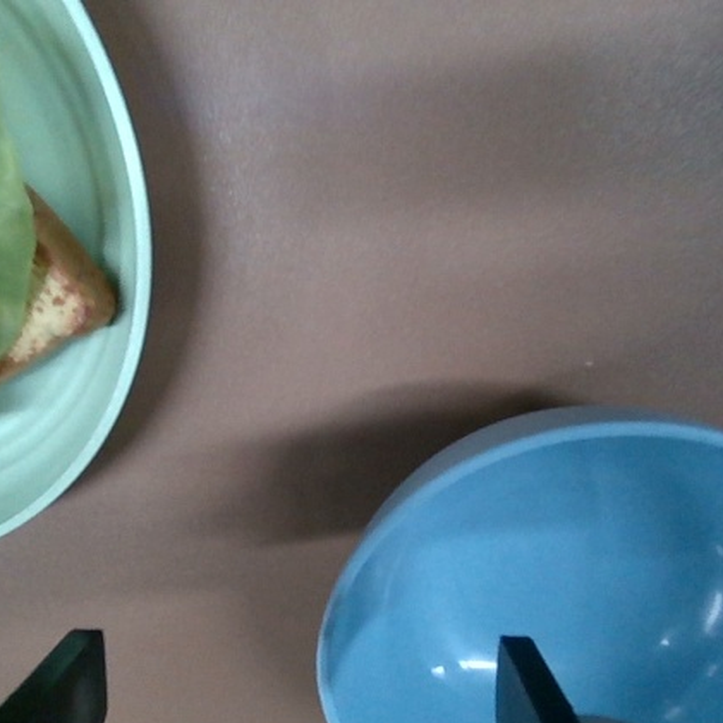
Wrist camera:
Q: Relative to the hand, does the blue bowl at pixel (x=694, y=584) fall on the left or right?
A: right
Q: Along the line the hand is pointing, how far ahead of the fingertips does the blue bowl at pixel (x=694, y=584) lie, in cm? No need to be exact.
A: 3 cm
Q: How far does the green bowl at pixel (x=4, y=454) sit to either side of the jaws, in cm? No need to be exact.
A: left by 9 cm
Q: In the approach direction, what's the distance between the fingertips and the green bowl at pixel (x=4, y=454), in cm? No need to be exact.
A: 4 cm
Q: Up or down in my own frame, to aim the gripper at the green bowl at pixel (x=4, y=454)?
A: up
